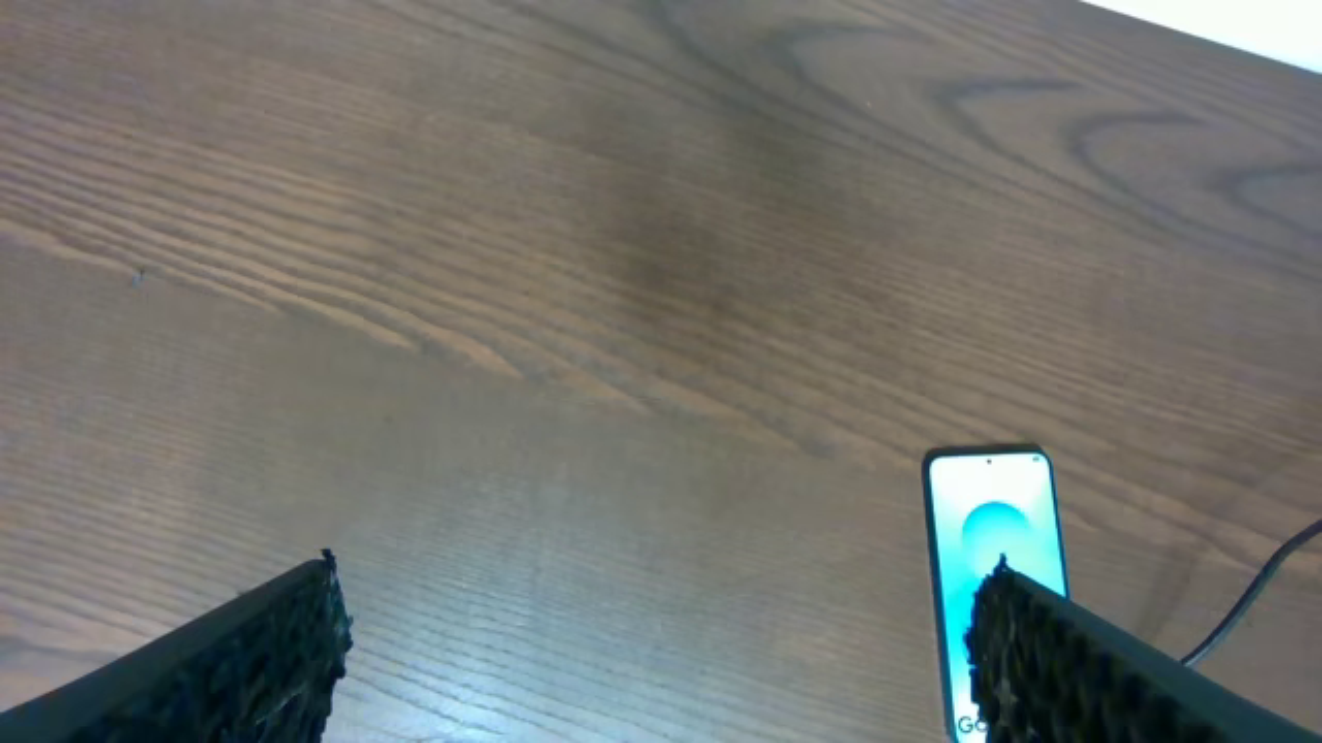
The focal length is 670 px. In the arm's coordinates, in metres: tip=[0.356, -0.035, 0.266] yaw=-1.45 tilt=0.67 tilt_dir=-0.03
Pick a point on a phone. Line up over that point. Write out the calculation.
Phone: at (988, 483)
Going straight down, the gripper lands at: (604, 537)
Error right in the picture ≈ 0.216 m
Error up in the picture ≈ 0.029 m
Picture right, in the arm's axes = (cos(yaw), sin(yaw)) = (cos(-1.45), sin(-1.45)) = (0.121, -0.993)
Picture up, in the arm's axes = (-sin(yaw), cos(yaw)) = (0.993, 0.121)
Move = error right * picture right + error up * picture up = 0.216 * (0.121, -0.993) + 0.029 * (0.993, 0.121) = (0.055, -0.211) m
New position = tip + move = (0.356, -0.035) + (0.055, -0.211) = (0.411, -0.246) m
Distance to move = sqrt(0.055^2 + (-0.211)^2) = 0.218 m
Already lined up (within 0.02 m)? 0.218 >= 0.02, so no
